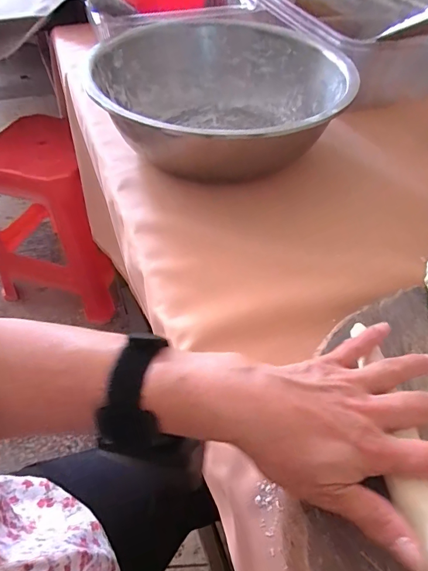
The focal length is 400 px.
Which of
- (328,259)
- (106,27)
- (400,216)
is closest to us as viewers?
(328,259)

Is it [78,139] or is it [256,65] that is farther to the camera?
[78,139]

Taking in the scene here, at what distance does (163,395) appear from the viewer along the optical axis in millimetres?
219

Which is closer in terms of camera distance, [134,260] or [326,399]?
[326,399]

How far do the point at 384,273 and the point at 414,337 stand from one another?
0.116 meters

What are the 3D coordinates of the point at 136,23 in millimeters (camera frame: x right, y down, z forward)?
(-114, -386, 584)

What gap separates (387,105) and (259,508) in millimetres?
635

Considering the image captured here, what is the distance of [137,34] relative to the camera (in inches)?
22.64

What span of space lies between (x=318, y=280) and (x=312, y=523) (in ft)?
0.734

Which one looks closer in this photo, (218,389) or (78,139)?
(218,389)

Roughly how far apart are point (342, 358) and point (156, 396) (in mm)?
128

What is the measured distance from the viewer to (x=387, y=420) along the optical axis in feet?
0.775

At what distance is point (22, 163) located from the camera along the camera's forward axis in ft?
3.060

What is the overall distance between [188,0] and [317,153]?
1.589 feet

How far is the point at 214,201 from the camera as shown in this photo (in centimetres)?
48.4

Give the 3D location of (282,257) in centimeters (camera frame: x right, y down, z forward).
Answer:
(7.2, -2.9, 41.4)

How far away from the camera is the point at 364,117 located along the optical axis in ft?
2.136

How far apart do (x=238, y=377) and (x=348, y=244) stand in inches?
10.46

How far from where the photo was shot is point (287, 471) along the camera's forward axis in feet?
0.703

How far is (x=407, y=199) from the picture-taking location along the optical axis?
0.523m

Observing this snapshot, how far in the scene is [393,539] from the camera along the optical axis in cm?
20.2

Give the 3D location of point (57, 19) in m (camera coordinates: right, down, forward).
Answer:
(-0.340, -0.577, 0.863)

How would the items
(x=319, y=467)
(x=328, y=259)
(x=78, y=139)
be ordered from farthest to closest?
(x=78, y=139) → (x=328, y=259) → (x=319, y=467)
